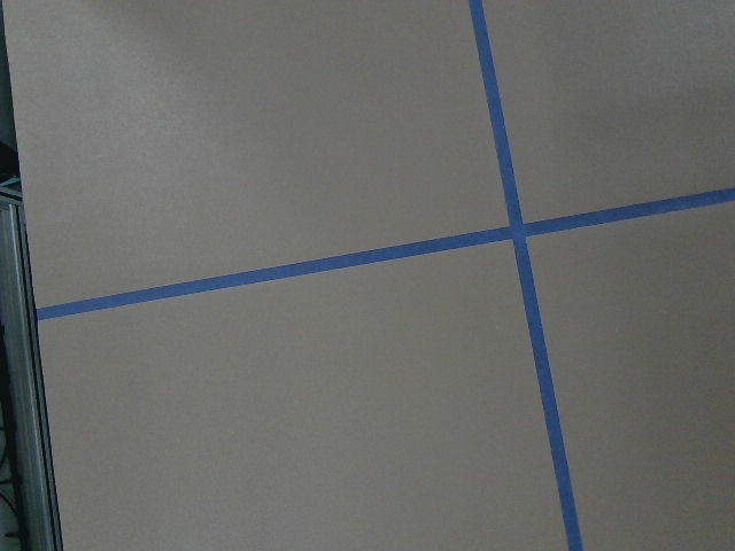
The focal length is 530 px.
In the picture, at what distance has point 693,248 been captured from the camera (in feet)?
1.27

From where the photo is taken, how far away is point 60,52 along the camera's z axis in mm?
447

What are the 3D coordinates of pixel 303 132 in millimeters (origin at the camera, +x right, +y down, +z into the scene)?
(-51, -115, 422)

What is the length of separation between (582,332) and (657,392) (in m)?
0.07

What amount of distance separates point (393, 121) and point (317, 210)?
91 mm

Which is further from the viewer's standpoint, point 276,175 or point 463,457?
point 276,175

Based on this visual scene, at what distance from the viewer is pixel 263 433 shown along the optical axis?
1.352 feet

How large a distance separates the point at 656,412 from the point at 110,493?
0.42 metres

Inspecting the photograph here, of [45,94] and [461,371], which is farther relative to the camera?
[45,94]

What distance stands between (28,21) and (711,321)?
1.957 feet

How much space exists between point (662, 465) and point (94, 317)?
44.6 cm

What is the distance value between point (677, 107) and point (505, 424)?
26.7 centimetres

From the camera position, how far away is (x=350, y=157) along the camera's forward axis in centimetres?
41.7

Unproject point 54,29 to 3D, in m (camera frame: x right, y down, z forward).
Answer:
(-0.265, -0.211, 0.449)

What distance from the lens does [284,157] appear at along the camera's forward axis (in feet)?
1.39

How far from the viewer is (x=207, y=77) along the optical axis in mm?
433

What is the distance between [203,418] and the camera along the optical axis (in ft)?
1.37

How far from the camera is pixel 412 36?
417 mm

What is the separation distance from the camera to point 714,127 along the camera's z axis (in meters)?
0.39

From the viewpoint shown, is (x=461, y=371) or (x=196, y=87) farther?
(x=196, y=87)

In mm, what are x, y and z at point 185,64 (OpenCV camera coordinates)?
(-149, -174, 435)
